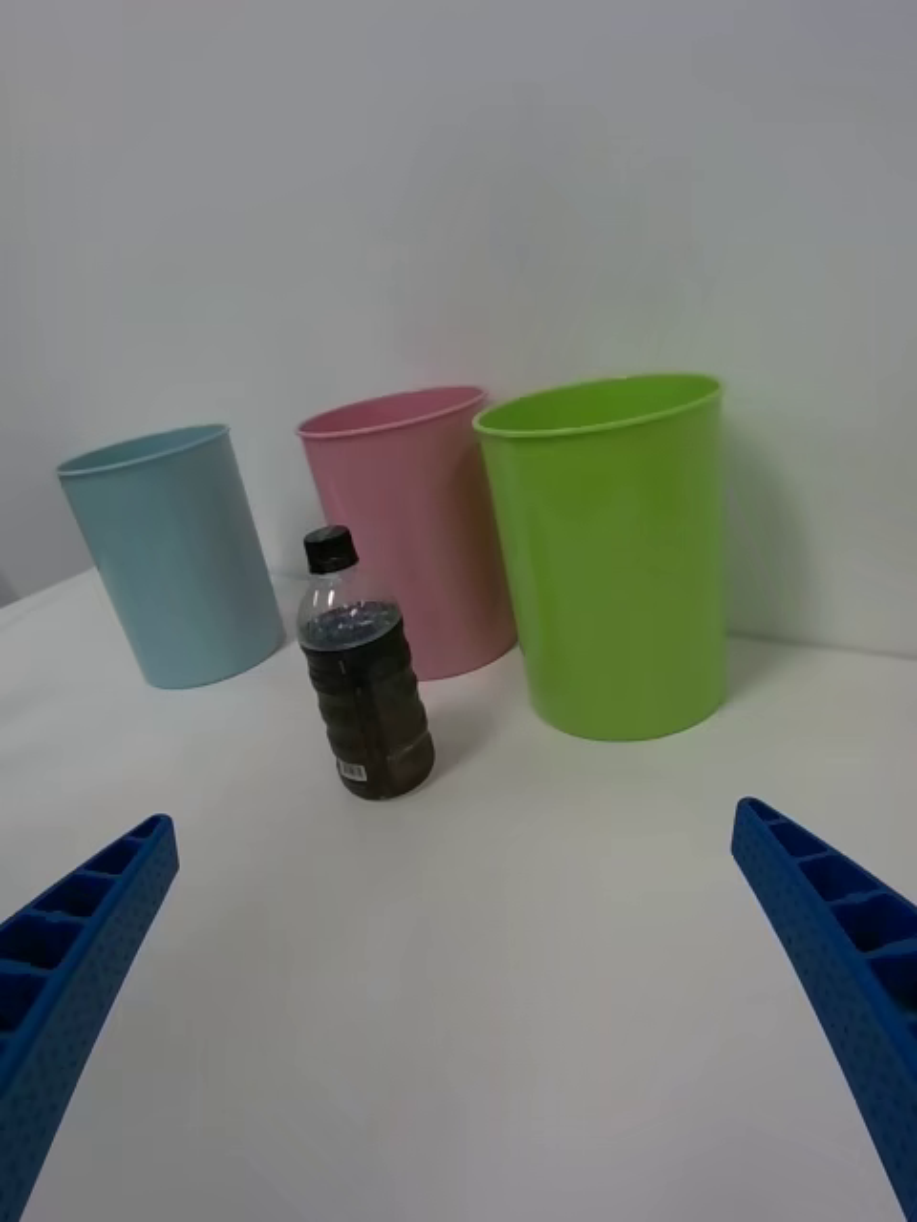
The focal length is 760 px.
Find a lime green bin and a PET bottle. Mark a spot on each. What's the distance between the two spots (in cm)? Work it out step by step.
Lime green bin: at (619, 552), depth ≈ 45.9 cm
PET bottle: at (363, 674), depth ≈ 46.7 cm
Gap in the image plane ≈ 17.4 cm
Depth gap = 46.7 − 45.9 = 0.8 cm
Distance = √(gap in the image plane² + depth gap²) = √(17.4² + 0.8²) = 17.4 cm
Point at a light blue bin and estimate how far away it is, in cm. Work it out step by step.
Position in the image: (174, 552)
Edges: (103, 581), (257, 537)
Size in pixels = √((257 − 103)² + (581 − 537)²) = 160 px
Real size ≈ 14.7 cm
Distance from the camera = focal length × real size / size in pixels = 760 × 14.7 / 160 = 69.8 cm
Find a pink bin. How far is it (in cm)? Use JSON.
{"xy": [415, 527], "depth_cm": 59.0}
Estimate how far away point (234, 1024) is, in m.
0.369
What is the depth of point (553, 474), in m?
0.447
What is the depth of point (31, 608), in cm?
104.9
